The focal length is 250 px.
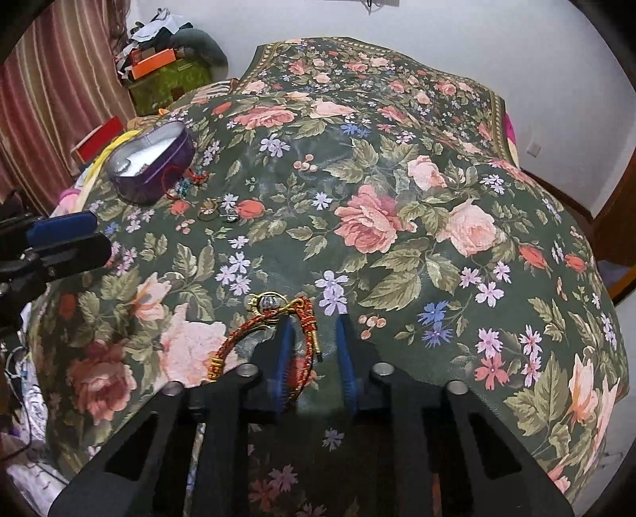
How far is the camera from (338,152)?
18.6 cm

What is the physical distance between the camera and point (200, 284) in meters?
0.145

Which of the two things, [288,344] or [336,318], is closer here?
[288,344]

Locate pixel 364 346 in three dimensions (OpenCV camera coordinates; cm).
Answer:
(2.1, 3.2, 8.9)

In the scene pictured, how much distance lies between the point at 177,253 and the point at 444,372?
0.174 metres

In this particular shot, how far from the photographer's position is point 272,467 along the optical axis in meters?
0.077

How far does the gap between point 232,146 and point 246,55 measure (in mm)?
1610

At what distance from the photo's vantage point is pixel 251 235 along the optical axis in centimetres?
16.7

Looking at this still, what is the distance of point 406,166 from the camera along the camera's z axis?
0.175 m

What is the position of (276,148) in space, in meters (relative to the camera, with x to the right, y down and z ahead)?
(-0.029, -0.098, 0.192)

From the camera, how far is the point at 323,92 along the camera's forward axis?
46.2 centimetres

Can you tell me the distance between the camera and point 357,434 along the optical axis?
82mm

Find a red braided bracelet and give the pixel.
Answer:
(254, 338)

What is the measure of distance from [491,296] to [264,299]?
0.122m

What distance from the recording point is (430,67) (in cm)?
48.8

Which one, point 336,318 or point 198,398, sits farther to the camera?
point 336,318

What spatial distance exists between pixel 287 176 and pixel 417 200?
102 mm

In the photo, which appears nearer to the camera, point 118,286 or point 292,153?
point 118,286
